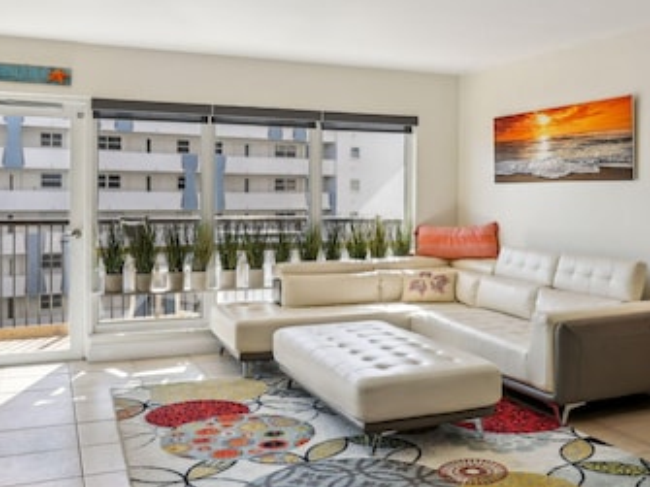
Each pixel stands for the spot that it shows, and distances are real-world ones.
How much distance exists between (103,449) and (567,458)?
2379 millimetres

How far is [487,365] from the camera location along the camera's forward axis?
13.0 feet

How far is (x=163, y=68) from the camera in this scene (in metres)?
6.44

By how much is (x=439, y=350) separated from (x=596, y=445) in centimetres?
100

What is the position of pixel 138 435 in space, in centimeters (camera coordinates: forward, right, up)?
(432, -99, -104)

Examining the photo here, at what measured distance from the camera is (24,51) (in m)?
6.09

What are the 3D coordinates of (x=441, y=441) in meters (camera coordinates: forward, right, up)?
(3.98, 0.62, -1.05)

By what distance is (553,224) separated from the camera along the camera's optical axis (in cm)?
587

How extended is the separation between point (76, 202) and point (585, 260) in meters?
4.01

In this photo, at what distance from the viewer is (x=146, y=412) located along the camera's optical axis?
15.7ft

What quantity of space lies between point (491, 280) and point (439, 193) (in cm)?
169

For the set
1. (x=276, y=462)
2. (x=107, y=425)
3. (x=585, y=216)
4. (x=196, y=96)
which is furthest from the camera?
(x=196, y=96)

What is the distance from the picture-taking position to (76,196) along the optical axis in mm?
6373

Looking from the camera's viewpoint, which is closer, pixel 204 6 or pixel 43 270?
pixel 204 6

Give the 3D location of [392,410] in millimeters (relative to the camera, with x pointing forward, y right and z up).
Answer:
(3768, 345, -830)

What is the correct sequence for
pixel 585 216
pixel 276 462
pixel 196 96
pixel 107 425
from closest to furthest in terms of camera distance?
pixel 276 462
pixel 107 425
pixel 585 216
pixel 196 96

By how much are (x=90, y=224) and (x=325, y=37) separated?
244 cm

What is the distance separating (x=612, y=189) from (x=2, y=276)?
4.73 m

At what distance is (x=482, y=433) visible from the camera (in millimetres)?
4069

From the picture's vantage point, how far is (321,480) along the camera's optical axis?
354 cm

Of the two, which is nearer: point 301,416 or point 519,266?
point 301,416

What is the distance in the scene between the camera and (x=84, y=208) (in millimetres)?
6383

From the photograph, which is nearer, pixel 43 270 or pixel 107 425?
pixel 107 425
